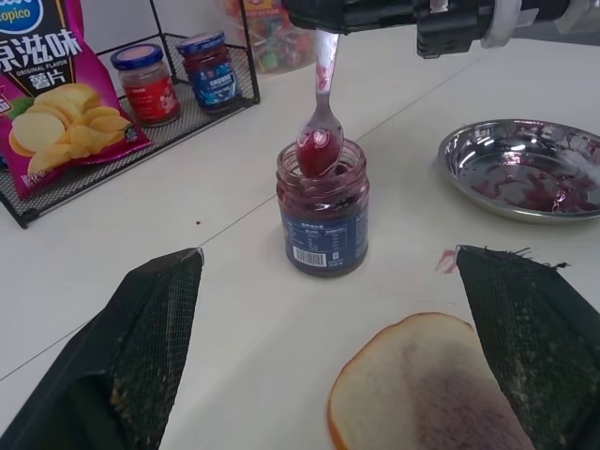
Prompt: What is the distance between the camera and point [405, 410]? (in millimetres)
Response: 172 millimetres

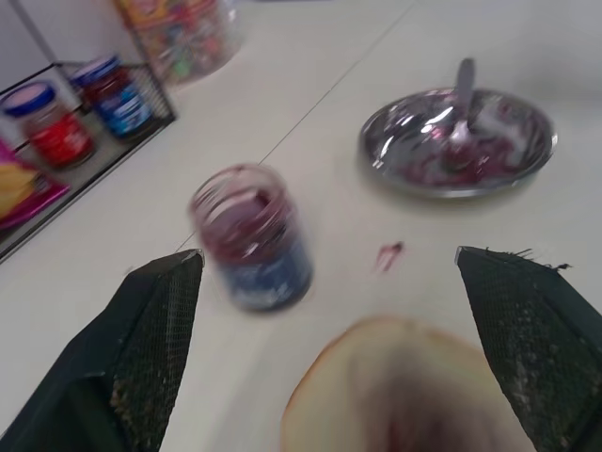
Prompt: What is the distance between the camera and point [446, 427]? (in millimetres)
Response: 165 millimetres

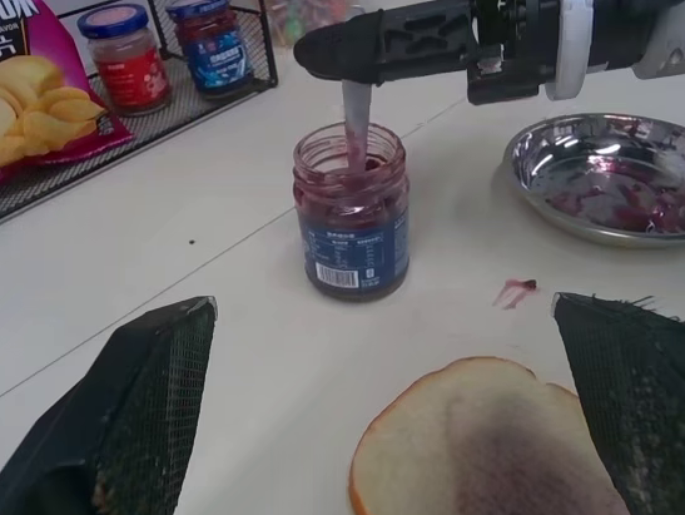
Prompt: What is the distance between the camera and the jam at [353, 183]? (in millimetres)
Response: 231 millimetres

